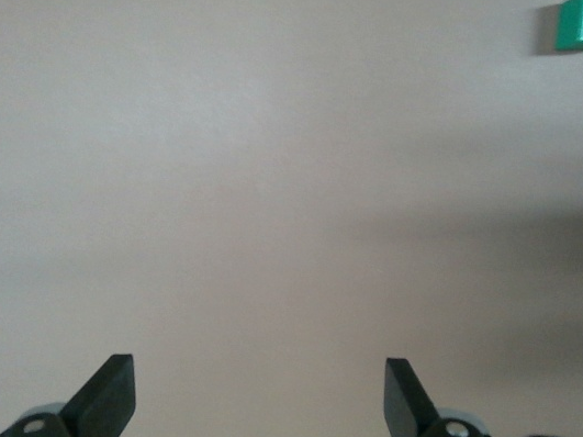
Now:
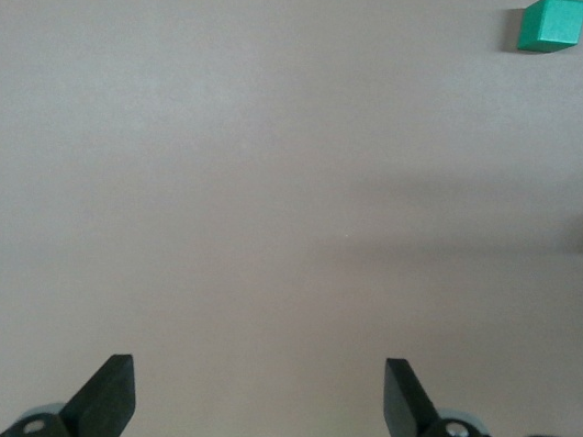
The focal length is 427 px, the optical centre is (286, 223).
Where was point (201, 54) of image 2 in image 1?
[208, 94]
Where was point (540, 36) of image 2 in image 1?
[582, 36]
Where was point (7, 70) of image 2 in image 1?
[21, 131]
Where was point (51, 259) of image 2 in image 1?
[82, 312]
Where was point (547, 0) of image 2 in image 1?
out of view
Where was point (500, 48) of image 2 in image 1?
[534, 52]
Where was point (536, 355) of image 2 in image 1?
out of view
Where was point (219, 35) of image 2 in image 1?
[224, 73]
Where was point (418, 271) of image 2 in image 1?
[461, 300]
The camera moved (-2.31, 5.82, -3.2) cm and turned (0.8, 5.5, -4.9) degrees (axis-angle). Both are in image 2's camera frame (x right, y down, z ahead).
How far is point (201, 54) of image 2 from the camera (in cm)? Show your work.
Same point in image 1: (208, 94)
Lens distortion: small
With the camera's turn undone = (208, 94) rotated by (-0.8, -5.5, 4.9) degrees = (177, 90)
Shift in y = 90 - 54 = 36 px
Pixels from centre = 90 - 223 = -133 px
Depth = (focal length * move down - pixels from centre * move ahead) / shift = (427 * 5.82 - (-133) * (-3.2)) / 36 = (2485.14 - 425.6) / 36 = 2059.54 / 36 = 57.2 cm
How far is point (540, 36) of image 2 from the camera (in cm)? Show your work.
Same point in image 1: (582, 36)
Lens distortion: small
With the camera's turn undone = (582, 36) rotated by (-0.8, -5.5, 4.9) degrees = (537, 76)
Shift in y = 76 - 36 = 40 px
Pixels from centre = 76 - 223 = -147 px
Depth = (focal length * move down - pixels from centre * move ahead) / shift = (427 * 5.82 - (-147) * (-3.2)) / 40 = (2485.14 - 470.4) / 40 = 2014.74 / 40 = 50.4 cm
